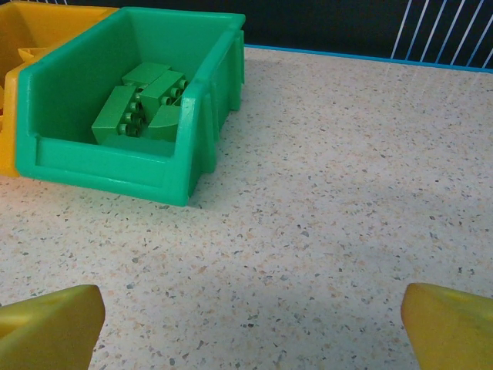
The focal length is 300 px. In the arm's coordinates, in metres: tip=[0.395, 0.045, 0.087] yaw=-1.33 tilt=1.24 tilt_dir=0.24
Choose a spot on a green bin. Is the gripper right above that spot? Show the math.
Green bin: pixel (115, 166)
Going straight down, the gripper lands at: (251, 368)
Offset right in the picture: about -0.086 m
Offset up in the picture: about 0.103 m
Picture right, in the arm's axes = (cos(yaw), sin(yaw)) = (cos(-1.33), sin(-1.33)) = (0.238, -0.971)
Picture up, in the arm's axes = (-sin(yaw), cos(yaw)) = (0.971, 0.238)
Move = offset right * picture right + offset up * picture up = -0.086 * (0.238, -0.971) + 0.103 * (0.971, 0.238) = (0.080, 0.108) m
New position = tip + move = (0.395, 0.045) + (0.080, 0.108) = (0.475, 0.153) m
Length of the move = sqrt(0.080^2 + 0.108^2) = 0.134 m
Lined up (within 0.02 m)? 0.134 >= 0.02, so no
